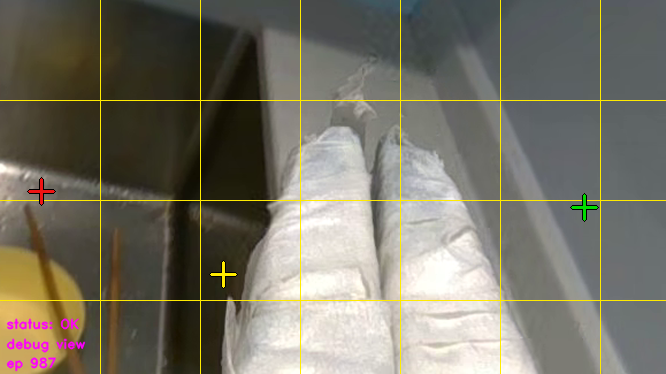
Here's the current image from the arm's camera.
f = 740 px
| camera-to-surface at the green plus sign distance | 0.482 metres |
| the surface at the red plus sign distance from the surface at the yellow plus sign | 0.237 metres |
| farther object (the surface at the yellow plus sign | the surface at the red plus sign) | the surface at the red plus sign |
